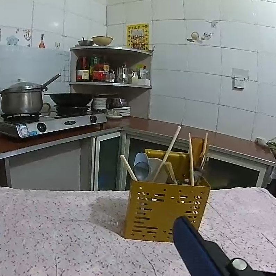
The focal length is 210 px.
1. Which of these two is further from the camera: the yellow perforated utensil holder at [165, 210], the wok at [71, 99]?
the wok
2. Which of these two is further from the camera: point [175, 116], the steel pot at [21, 102]?
point [175, 116]
3. Which of these two is further from the camera: point [17, 113], point [193, 73]?
point [193, 73]
4. Which of these two is further from the camera: point [138, 218], point [151, 50]?
point [151, 50]
5. Which of these two is further from the camera: point [144, 204], point [8, 146]?
point [8, 146]
6. Estimate the true distance between the yellow perforated utensil holder at [165, 210] and the wok at [71, 99]. No need to be exact.
approximately 115cm
